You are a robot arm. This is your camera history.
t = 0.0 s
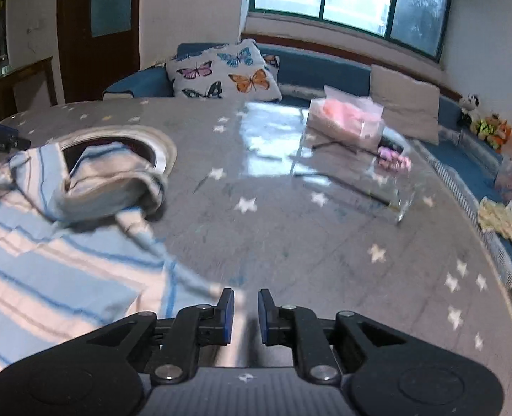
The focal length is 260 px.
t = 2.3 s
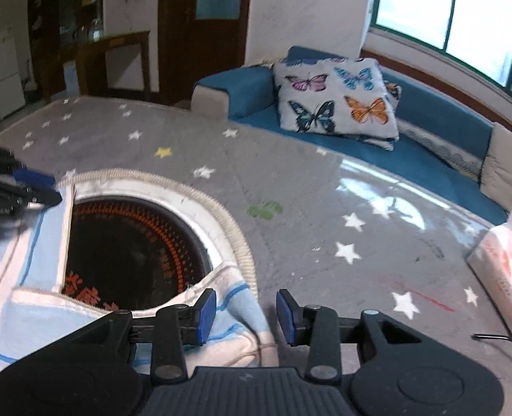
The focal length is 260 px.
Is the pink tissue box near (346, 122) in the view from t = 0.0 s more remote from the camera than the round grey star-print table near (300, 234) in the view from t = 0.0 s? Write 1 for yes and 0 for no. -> 1
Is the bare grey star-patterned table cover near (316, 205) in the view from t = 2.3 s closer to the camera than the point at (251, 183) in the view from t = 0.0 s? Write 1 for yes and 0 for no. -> 1
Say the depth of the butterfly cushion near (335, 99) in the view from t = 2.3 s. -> 114.6 cm
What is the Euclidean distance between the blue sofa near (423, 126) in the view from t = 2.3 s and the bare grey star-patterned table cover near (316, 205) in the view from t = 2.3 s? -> 144.3 cm
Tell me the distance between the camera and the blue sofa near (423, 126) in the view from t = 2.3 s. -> 126.5 cm
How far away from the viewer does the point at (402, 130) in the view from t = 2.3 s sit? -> 131.8 cm
